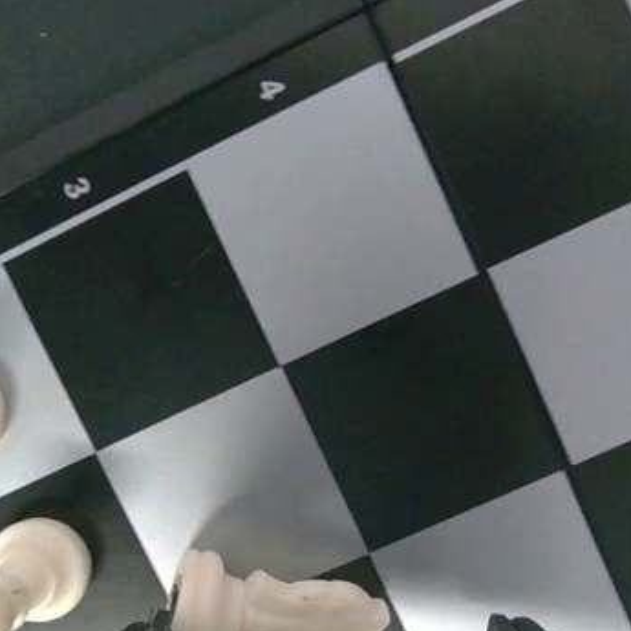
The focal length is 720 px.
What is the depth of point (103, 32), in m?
0.12
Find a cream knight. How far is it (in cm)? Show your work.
Location: (277, 622)
Edge pixels: (174, 611), (385, 627)
Span in the image = sqrt((385 - 174)**2 + (627 - 611)**2) = 212 px
Physical span ~ 3.2 cm
Distance from the camera = focal length * physical span / span in the image = 720 * 3.2 / 212 = 10.9 cm
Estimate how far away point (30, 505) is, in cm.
11.1
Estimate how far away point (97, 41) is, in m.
0.12
